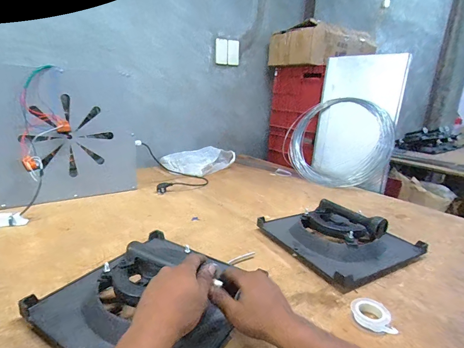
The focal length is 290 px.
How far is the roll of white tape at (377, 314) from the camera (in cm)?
48.9
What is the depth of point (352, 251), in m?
0.672
